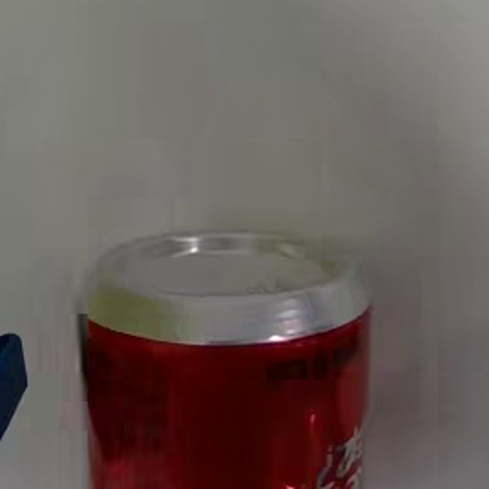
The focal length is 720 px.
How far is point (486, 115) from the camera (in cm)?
14.9
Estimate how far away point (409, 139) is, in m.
0.151
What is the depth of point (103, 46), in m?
0.155
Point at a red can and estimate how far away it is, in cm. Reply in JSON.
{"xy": [228, 488], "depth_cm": 10.8}
